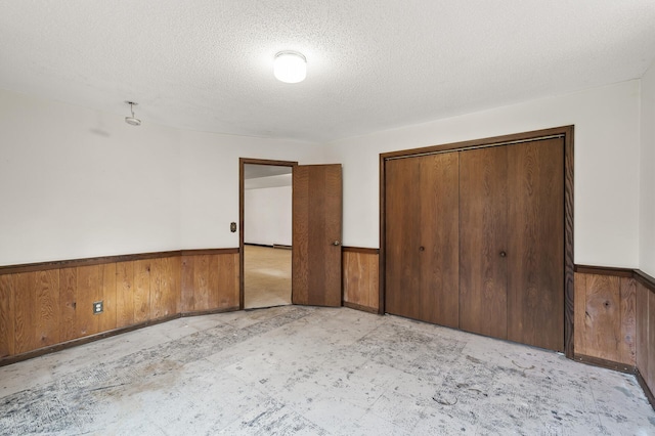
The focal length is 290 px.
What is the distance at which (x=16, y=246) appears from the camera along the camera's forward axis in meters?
2.55

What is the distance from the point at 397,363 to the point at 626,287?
1.95 metres

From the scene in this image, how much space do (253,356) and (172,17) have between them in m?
2.53

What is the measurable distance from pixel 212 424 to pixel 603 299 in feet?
10.3

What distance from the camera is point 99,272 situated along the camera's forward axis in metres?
3.04

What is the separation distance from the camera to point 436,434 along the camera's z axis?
5.58 feet

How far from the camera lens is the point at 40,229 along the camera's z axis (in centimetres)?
268

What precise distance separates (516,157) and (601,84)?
2.59 ft

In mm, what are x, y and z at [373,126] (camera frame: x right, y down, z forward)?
(553, -1113, 3584)

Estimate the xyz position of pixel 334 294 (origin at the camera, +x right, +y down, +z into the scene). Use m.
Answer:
(0.09, 1.05, 4.07)

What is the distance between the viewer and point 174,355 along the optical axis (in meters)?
2.64

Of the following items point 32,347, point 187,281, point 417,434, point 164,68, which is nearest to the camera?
point 417,434

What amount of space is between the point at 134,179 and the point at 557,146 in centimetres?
430

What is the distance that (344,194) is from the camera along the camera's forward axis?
416 cm

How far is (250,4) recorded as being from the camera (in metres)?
1.52

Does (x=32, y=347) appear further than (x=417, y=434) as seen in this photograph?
Yes

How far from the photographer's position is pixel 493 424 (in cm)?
178

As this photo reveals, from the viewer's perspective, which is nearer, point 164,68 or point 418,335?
point 164,68

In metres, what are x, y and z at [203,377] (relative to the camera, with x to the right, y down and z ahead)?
(-0.96, 1.23, 2.28)

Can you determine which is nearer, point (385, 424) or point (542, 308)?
point (385, 424)

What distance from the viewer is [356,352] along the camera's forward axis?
8.84 ft

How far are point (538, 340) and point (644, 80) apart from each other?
230cm

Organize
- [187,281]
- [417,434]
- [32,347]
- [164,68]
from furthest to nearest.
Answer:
1. [187,281]
2. [32,347]
3. [164,68]
4. [417,434]
